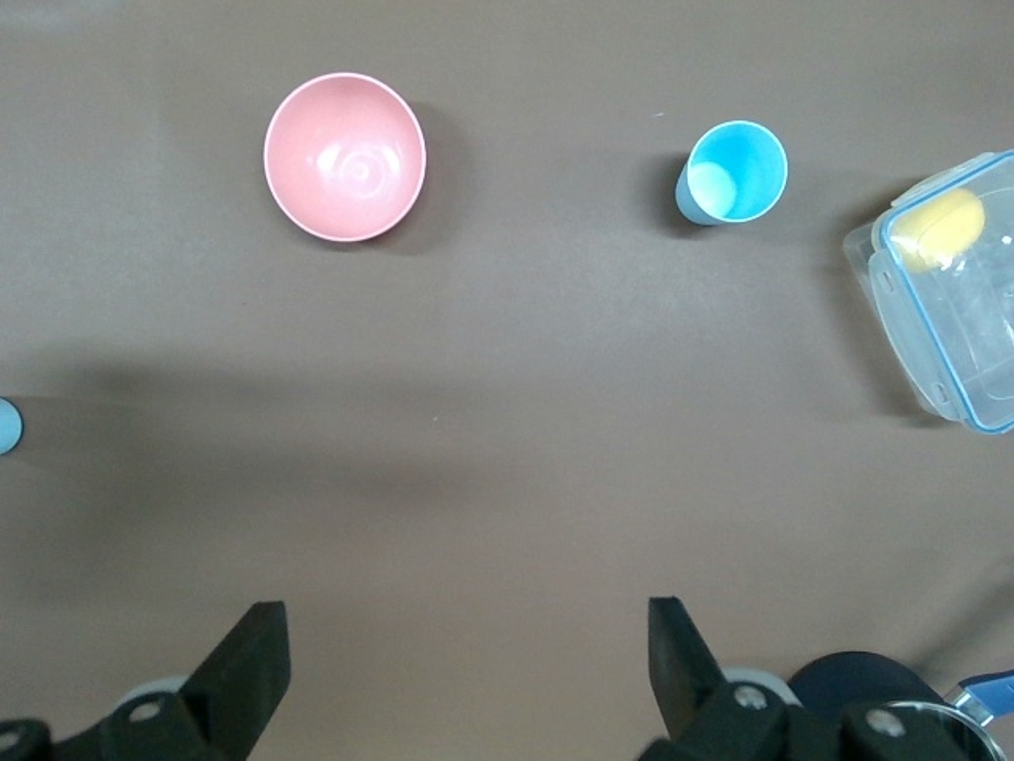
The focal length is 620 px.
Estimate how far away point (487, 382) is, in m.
0.56
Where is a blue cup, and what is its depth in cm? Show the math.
Location: (734, 178)
Opposite edges: (731, 122), (731, 222)
Apparent span = 222 - 122 = 100 px
Physical span ~ 8.2 cm
Distance from the camera = focal length * physical span / apparent span = 620 * 8.2 / 100 = 50.8 cm
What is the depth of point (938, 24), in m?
0.52
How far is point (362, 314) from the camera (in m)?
0.56
